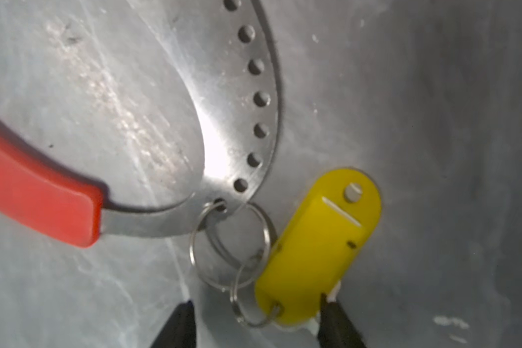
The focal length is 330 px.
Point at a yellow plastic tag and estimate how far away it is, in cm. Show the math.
Position in the image: (330, 227)
Endpoints: (280, 305), (365, 174)
Span in pixels = √((365 - 280)² + (305 - 174)²) = 156 px
True span ≈ 4.5 cm
Depth = focal length · true span / span in pixels = 330 · 4.5 / 156 = 9.5 cm
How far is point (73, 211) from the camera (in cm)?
9.5
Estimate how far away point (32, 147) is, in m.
0.10
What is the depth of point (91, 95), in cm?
9.3
